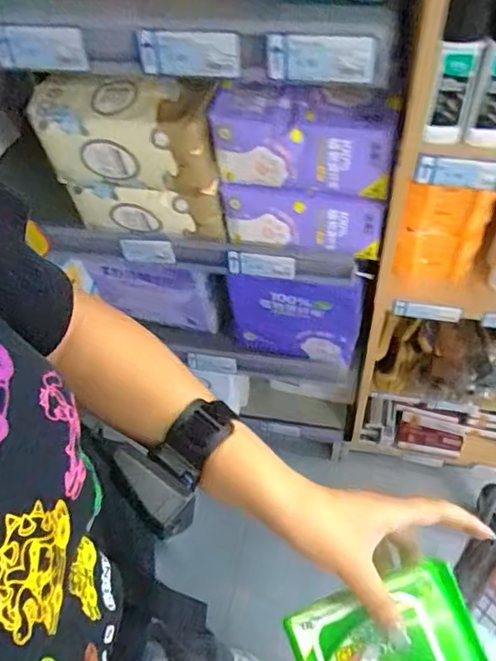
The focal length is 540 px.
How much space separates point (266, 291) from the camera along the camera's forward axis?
872 mm

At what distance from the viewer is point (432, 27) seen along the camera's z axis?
478 mm

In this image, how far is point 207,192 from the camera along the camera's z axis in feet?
2.183

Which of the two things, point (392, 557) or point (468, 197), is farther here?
point (468, 197)

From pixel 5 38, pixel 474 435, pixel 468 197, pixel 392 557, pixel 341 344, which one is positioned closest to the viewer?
pixel 392 557

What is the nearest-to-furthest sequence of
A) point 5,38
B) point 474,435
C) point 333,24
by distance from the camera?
point 333,24
point 5,38
point 474,435

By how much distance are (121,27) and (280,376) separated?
66.2cm

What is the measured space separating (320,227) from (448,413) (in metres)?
0.757

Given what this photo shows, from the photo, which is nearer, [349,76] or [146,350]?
[146,350]

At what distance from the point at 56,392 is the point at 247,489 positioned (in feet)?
0.513

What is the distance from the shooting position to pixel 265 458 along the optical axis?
0.379 meters

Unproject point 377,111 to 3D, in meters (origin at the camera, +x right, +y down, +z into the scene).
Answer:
(0.139, -0.235, 0.582)

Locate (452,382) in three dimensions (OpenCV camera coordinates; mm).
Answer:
(372, 94, 966)

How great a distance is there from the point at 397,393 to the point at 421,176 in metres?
0.551

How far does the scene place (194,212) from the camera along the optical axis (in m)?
0.719

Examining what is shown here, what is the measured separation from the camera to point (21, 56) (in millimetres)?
558

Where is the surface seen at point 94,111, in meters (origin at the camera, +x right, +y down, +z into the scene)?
(-0.173, -0.248, 0.633)

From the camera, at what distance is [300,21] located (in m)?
0.489

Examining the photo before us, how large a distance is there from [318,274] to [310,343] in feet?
0.713

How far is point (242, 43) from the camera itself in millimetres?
505

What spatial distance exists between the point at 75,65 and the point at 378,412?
97.6cm

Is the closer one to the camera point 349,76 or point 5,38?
point 349,76

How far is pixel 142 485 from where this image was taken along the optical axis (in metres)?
0.372
